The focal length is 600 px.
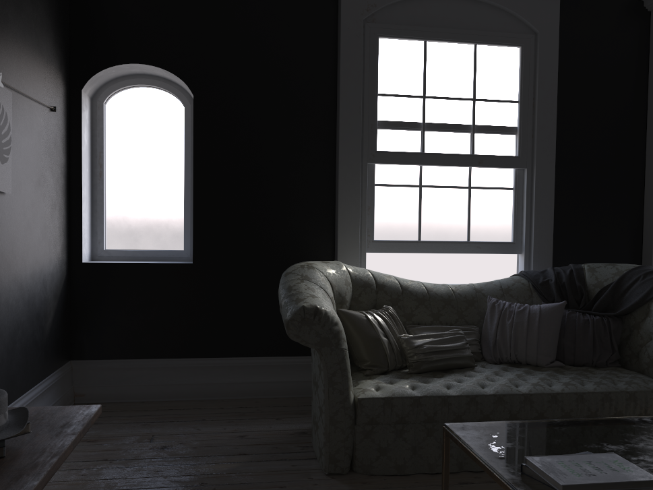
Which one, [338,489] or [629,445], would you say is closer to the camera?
[629,445]

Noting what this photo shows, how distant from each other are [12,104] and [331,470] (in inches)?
107

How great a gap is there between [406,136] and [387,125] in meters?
0.18

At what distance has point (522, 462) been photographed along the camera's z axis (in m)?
1.95

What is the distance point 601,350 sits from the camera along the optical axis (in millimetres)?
4025

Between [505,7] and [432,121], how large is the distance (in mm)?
1112

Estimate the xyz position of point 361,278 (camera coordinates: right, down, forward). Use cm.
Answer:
(25, 23, 421)

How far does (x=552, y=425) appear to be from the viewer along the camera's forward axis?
2.34 m

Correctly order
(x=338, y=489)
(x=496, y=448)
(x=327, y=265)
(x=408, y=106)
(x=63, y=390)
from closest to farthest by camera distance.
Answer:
(x=496, y=448) < (x=338, y=489) < (x=327, y=265) < (x=63, y=390) < (x=408, y=106)

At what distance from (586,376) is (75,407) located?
3038mm

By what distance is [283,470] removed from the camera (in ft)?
10.8

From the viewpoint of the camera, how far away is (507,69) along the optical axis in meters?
5.00

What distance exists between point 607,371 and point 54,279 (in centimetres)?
379

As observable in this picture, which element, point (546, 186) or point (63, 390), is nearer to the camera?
point (63, 390)

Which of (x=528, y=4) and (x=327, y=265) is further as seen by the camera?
(x=528, y=4)

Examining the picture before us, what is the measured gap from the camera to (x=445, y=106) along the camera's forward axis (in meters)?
4.92

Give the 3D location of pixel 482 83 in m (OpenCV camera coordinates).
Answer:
(1.29, -1.34, 4.96)

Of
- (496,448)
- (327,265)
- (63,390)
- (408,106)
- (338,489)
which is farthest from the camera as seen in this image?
(408,106)

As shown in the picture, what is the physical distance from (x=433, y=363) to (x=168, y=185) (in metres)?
2.68

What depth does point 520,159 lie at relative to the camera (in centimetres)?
500

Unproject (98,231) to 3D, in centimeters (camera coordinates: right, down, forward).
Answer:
(-186, -11, 490)

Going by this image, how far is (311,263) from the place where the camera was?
156 inches

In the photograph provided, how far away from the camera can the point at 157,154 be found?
5.00 metres
